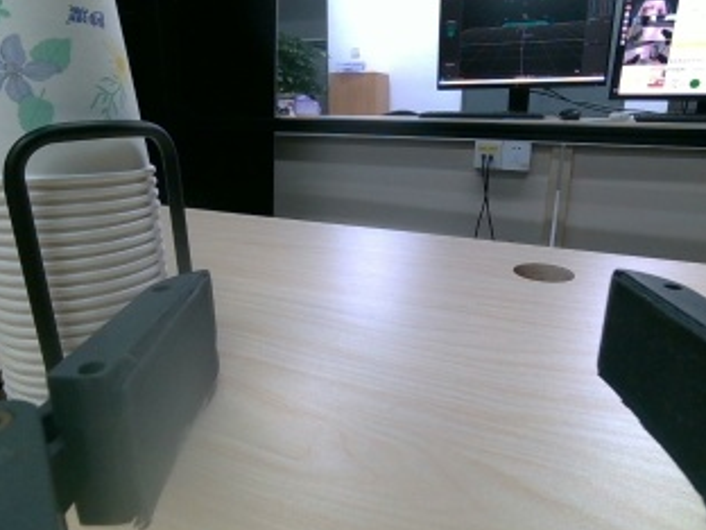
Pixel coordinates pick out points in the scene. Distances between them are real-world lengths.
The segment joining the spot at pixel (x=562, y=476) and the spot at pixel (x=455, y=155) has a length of 1.42 m.
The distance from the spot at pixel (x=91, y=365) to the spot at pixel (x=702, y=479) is 0.09 m.
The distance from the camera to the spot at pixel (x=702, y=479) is 0.07 m.
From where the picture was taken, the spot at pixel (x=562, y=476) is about 0.18 m away.
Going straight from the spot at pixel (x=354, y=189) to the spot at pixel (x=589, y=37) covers 0.85 m.
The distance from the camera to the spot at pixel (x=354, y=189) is 1.69 m.
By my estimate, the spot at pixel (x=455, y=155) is 1.52 m from the camera.
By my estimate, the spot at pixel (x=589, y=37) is 1.44 m from the camera.
